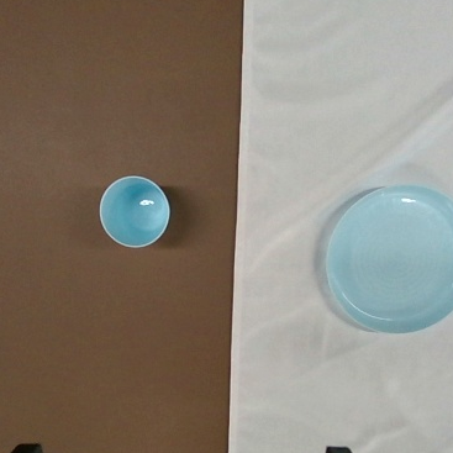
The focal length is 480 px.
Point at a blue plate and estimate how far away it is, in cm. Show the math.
Position in the image: (400, 263)
Opposite edges: (401, 187), (401, 332)
Apparent size = 332 - 187 = 145 px
Actual size ~ 18.2 cm
Depth = focal length * actual size / apparent size = 480 * 18.2 / 145 = 60.2 cm
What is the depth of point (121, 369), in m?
0.64
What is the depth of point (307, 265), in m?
0.60
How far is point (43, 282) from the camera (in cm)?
62.2
